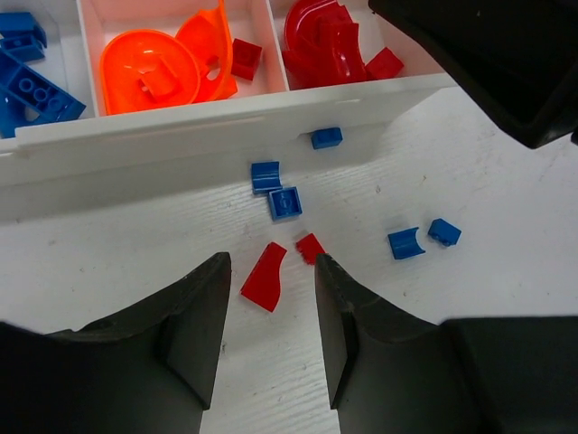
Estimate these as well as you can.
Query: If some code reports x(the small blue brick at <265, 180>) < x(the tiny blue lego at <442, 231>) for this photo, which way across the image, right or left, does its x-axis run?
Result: Right.
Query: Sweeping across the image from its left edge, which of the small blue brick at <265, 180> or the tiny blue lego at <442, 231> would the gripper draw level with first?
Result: The small blue brick.
